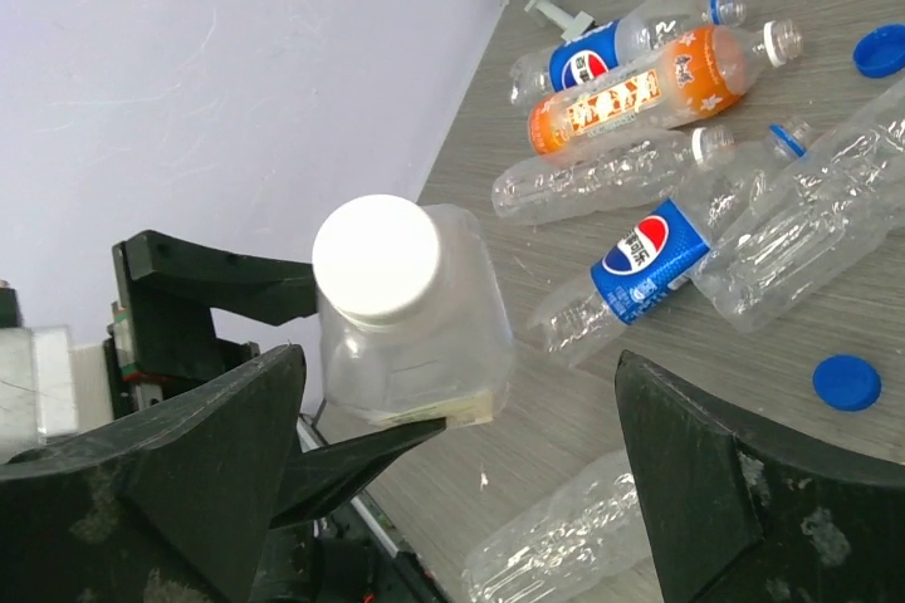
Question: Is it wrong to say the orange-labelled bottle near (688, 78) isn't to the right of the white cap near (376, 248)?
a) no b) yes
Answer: b

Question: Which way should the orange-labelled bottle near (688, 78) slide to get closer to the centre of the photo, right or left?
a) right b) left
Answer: b

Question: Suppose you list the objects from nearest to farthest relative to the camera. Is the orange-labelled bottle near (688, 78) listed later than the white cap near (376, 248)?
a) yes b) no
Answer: a

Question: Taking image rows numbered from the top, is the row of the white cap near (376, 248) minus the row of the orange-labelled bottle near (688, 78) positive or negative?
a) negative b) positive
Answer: b

